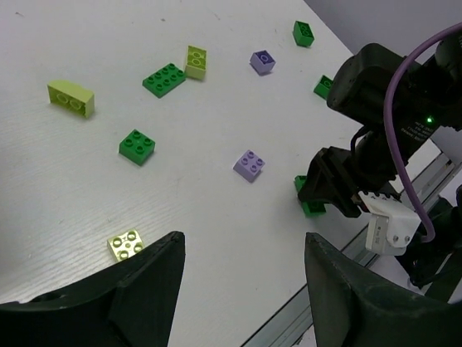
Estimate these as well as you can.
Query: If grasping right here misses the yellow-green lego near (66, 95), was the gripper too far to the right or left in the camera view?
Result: right
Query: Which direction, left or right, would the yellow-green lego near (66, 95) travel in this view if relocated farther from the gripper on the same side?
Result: left
